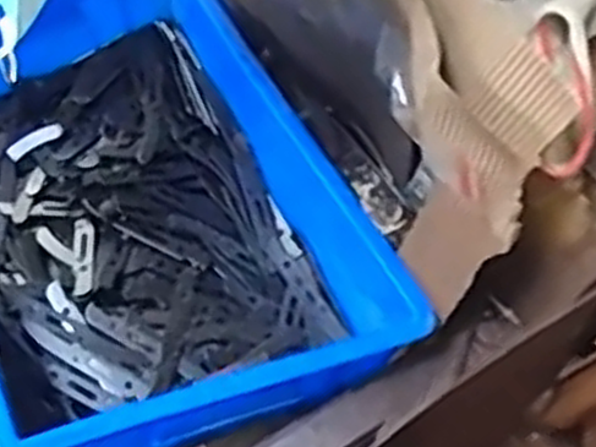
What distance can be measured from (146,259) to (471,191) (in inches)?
11.44

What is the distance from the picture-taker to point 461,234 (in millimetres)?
595

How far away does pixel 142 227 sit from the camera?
747 millimetres

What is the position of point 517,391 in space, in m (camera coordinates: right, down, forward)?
(0.130, 0.103, 0.603)

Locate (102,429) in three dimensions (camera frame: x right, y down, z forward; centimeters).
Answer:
(-12.3, 12.9, 55.8)

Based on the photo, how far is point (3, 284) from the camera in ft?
2.335

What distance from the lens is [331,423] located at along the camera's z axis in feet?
2.152

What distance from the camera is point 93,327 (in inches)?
27.27

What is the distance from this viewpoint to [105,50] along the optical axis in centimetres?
82.1

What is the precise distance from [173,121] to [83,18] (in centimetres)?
12.6

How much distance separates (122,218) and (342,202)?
0.637 ft

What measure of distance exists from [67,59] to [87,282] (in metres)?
0.223

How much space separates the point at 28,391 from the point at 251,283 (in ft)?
0.644

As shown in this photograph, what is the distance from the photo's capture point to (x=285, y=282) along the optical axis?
0.737 metres

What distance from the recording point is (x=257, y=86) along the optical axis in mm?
718

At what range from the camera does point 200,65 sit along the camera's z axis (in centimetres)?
79.7

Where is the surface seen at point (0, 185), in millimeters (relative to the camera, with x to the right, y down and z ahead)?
(-255, -32, 749)

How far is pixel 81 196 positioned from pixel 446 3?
1.171ft
